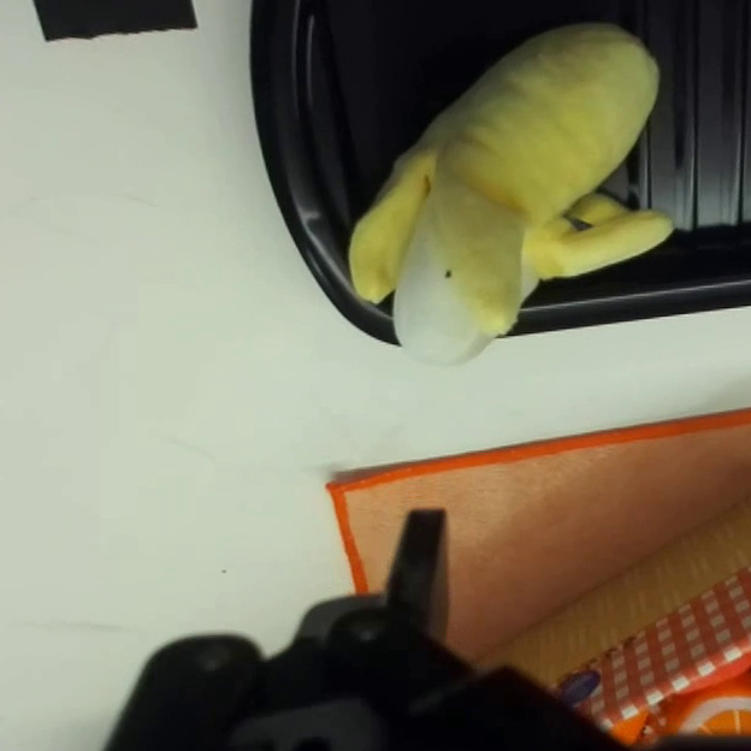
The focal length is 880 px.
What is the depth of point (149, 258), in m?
0.329
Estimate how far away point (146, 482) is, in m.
0.372
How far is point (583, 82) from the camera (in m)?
0.270
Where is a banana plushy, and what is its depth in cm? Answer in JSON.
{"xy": [540, 132], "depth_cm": 26.3}
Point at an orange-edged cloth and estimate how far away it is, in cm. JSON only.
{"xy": [575, 525], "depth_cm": 39.6}
